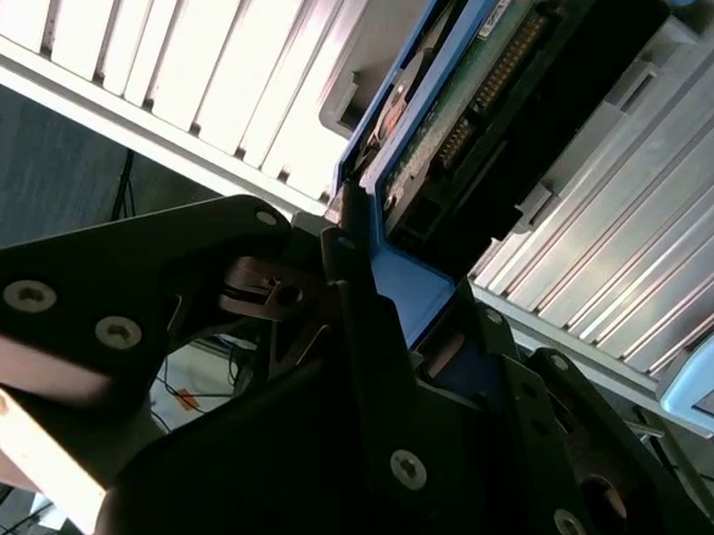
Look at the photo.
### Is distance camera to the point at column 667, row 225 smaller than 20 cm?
nope

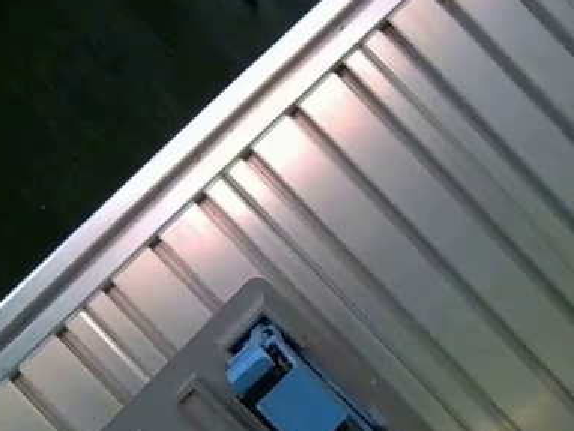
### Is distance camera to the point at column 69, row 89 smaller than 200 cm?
yep

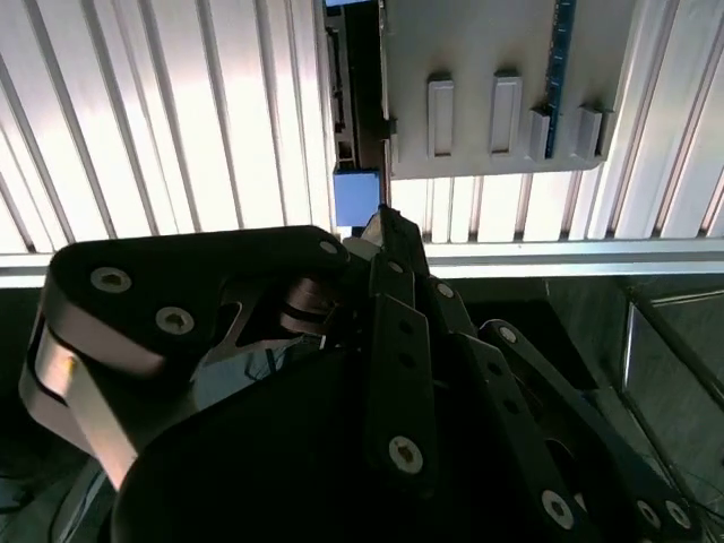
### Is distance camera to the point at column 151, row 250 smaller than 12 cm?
yep

